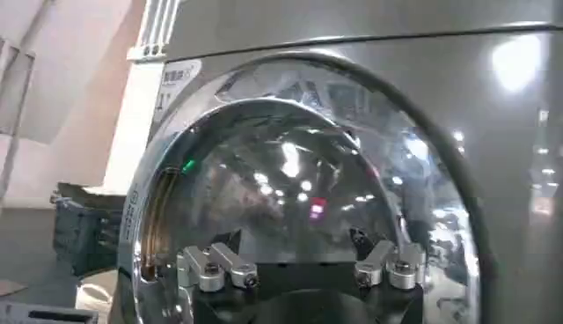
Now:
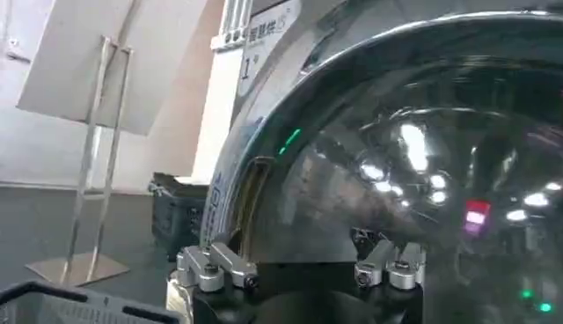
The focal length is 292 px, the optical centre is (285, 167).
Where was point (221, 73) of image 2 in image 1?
[138, 84]
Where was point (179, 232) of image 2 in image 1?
[86, 244]
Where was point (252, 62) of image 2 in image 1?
[165, 96]
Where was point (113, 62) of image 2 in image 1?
[14, 65]
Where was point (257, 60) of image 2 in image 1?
[169, 96]
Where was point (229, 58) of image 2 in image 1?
[147, 70]
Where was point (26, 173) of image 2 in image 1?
out of view
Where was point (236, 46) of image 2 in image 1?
[154, 59]
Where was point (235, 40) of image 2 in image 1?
[154, 54]
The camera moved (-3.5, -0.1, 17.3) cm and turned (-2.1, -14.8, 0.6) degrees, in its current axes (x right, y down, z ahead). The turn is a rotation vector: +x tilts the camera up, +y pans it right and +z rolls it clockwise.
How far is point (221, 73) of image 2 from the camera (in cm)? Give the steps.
Match in image 1: (138, 84)
Lens distortion: small
With the camera's turn undone = (138, 84) rotated by (2.1, 14.8, -0.6) degrees = (222, 81)
Shift in y = 81 - 73 = 8 px, too small to triangulate
Depth ≈ 197.8 cm
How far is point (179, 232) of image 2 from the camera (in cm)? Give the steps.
Match in image 1: (86, 244)
Lens distortion: small
With the camera's turn undone = (86, 244) rotated by (2.1, 14.8, -0.6) degrees = (183, 225)
Shift in y = 225 - 232 = -7 px, too small to triangulate
Depth ≈ 150.4 cm
